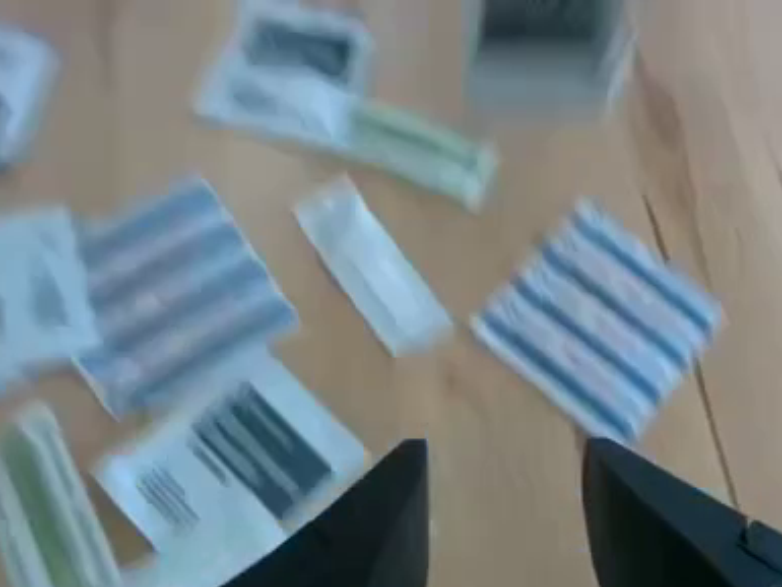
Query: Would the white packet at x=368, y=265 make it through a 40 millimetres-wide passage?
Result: Yes
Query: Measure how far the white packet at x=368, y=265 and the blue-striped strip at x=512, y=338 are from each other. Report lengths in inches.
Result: Approx. 2.0 inches
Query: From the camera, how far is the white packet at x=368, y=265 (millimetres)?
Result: Approx. 208 millimetres
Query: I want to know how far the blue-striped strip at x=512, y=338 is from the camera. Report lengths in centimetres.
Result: Approx. 20.5 centimetres
